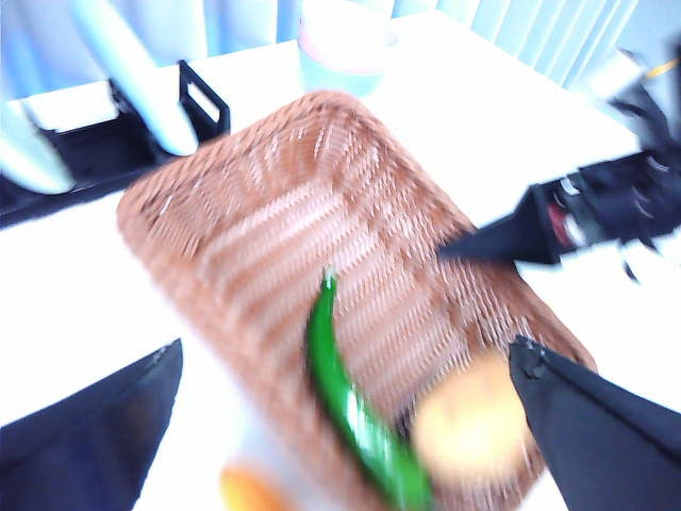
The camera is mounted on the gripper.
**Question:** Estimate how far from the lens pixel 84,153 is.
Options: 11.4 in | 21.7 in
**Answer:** 21.7 in

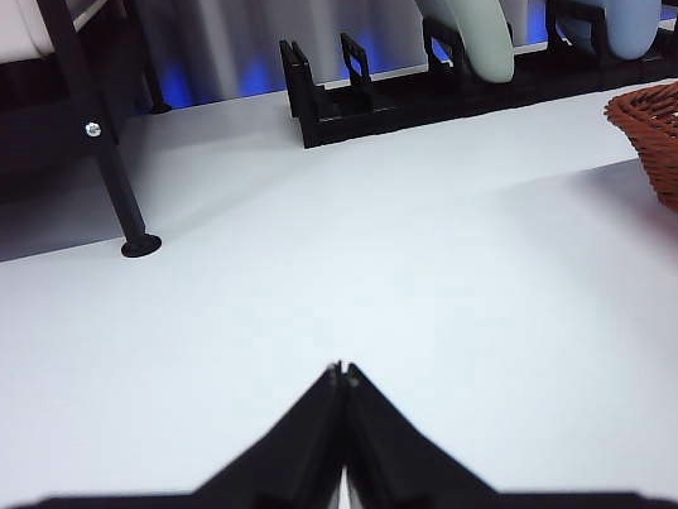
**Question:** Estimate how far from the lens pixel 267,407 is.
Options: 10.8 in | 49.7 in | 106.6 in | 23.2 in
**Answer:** 10.8 in

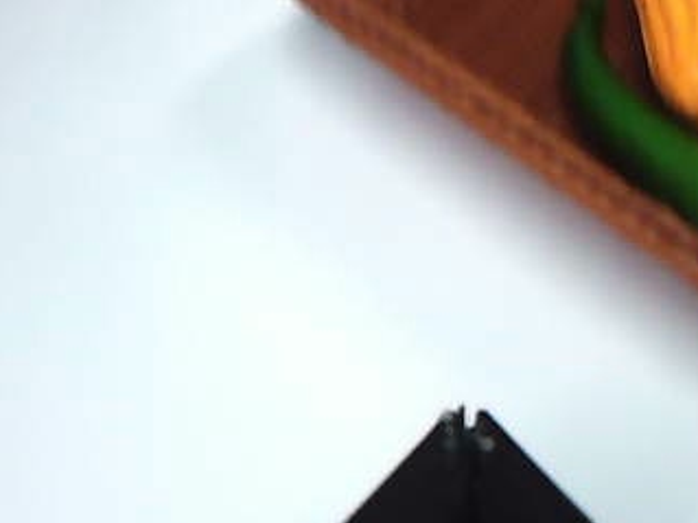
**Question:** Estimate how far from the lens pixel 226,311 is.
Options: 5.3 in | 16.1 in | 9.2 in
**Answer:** 16.1 in

